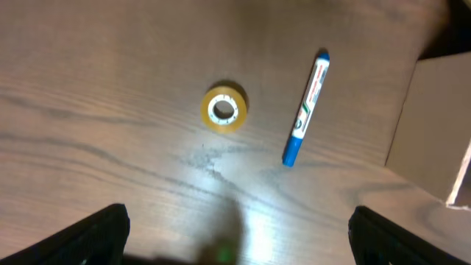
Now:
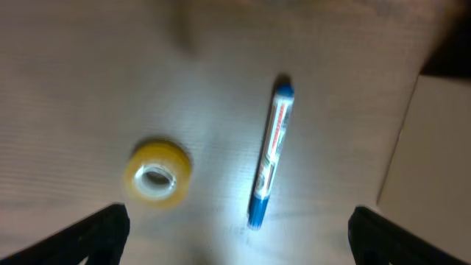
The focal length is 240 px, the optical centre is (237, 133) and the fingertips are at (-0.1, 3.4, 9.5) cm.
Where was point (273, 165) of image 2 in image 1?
[309, 111]
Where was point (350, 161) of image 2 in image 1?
[365, 123]
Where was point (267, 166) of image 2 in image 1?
[304, 112]
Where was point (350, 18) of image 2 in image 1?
[370, 17]
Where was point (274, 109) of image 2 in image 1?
[315, 67]
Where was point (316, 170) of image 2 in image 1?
[338, 126]
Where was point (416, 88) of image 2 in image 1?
[415, 71]
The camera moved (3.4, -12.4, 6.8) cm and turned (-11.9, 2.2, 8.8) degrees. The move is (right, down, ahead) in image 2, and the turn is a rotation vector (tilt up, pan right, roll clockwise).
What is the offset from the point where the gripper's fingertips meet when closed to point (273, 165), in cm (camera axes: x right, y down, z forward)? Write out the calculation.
Same point in image 1: (309, 111)
Lens distortion: small
With the camera's turn undone = (309, 111) rotated by (11.9, -2.2, -8.8) degrees = (294, 49)
Disparity in y = 49 - 165 = -116 px
Pixels from centre = 49 - 133 = -84 px
Depth = (focal length * move down - pixels from centre * move ahead) / disparity = (240 * (-12.4) - (-84) * 6.8) / (-116) = (-2976 - (-571.2)) / (-116) = -2404.8 / (-116) = 20.7 cm
Right of the camera = (x - centre x) * depth / focal length = (273 - 237) * 20.7 / 240 = 3.1 cm
Down from the camera = (y - centre y) * depth / focal length = (165 - 133) * 20.7 / 240 = 2.8 cm
From the fingertips = (right, down, depth) - fingertips = (3.1, 2.8, 20.7) - (-0.1, 3.4, 9.5) = (3.2, -0.6, 11.2) cm
Would closing now pinch that exact spot? no
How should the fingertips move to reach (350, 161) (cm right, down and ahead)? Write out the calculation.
Same point in image 1: (365, 123)
Lens distortion: small
With the camera's turn undone = (365, 123) rotated by (11.9, -2.2, -8.8) degrees = (351, 53)
Disparity in y = 53 - 161 = -108 px
Pixels from centre = 53 - 133 = -80 px
Depth = (focal length * move down - pixels from centre * move ahead) / disparity = (240 * (-12.4) - (-80) * 6.8) / (-108) = (-2976 - (-544)) / (-108) = -2432 / (-108) = 22.5 cm
Right of the camera = (x - centre x) * depth / focal length = (350 - 237) * 22.5 / 240 = 10.6 cm
Down from the camera = (y - centre y) * depth / focal length = (161 - 133) * 22.5 / 240 = 2.6 cm
From the fingertips = (right, down, depth) - fingertips = (10.6, 2.6, 22.5) - (-0.1, 3.4, 9.5) = (10.7, -0.8, 13.0) cm
Would closing now pinch that exact spot? no
